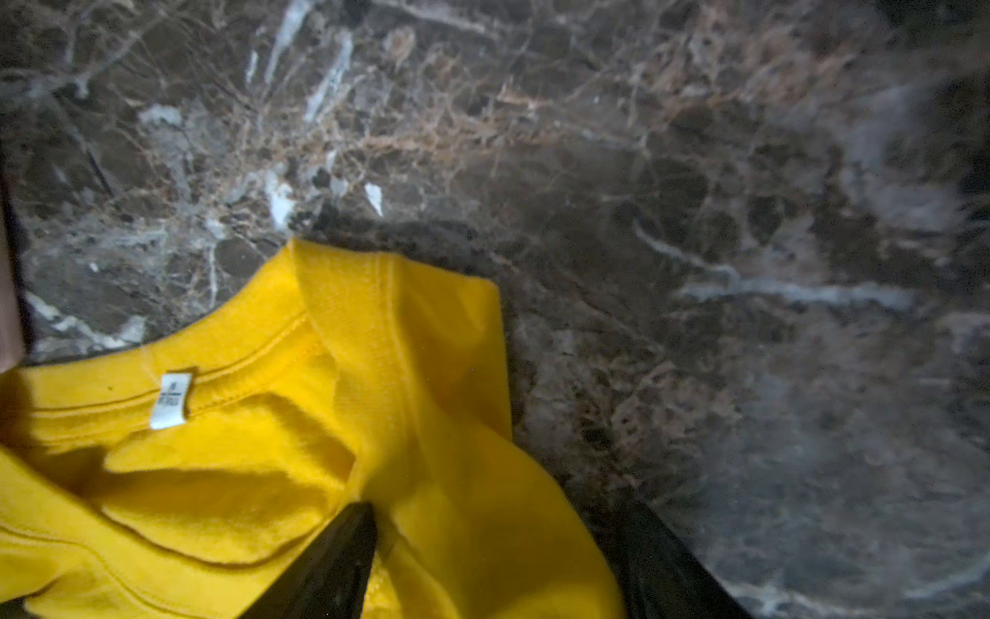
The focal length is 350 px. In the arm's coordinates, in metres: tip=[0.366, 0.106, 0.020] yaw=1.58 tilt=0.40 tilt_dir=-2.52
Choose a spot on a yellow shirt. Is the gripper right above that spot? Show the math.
Yellow shirt: pixel (242, 483)
Where the gripper would land: (492, 514)
Error right in the picture ≈ -0.083 m
Error up in the picture ≈ -0.003 m
Picture right, in the arm's axes = (cos(yaw), sin(yaw)) = (cos(1.58), sin(1.58)) = (-0.009, 1.000)
Picture up, in the arm's axes = (-sin(yaw), cos(yaw)) = (-1.000, -0.009)
Move = error right · picture right + error up · picture up = -0.083 · (-0.009, 1.000) + (-0.003) · (-1.000, -0.009) = (0.004, -0.083) m
Goal = tip + move = (0.366, 0.106) + (0.004, -0.083) = (0.370, 0.023) m
Distance to move = √(0.004² + (-0.083)²) = 0.083 m
Lined up (within 0.02 m)? 0.083 ≥ 0.02, so no
